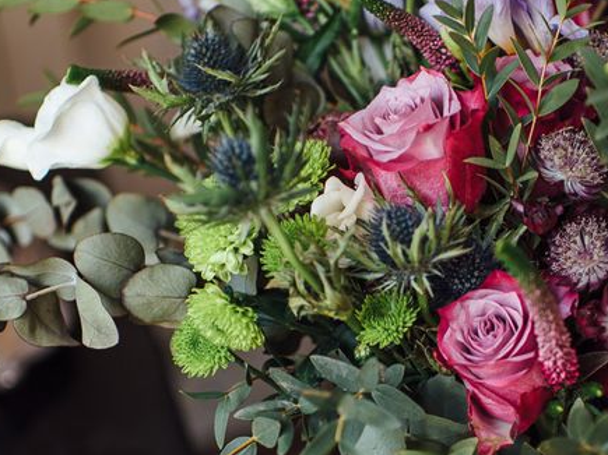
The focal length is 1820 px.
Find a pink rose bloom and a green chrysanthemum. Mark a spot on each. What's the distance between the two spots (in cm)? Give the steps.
Pink rose bloom: at (494, 360), depth ≈ 66.7 cm
Green chrysanthemum: at (224, 320), depth ≈ 69.3 cm
Gap in the image plane ≈ 10.3 cm
Depth gap = 69.3 - 66.7 = 2.6 cm
Straight-line distance = √(gap in the image plane² + depth gap²) = √(10.3² + 2.6²) = 10.6 cm
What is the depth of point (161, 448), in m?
1.189
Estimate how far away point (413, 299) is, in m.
0.700
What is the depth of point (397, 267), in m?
0.671
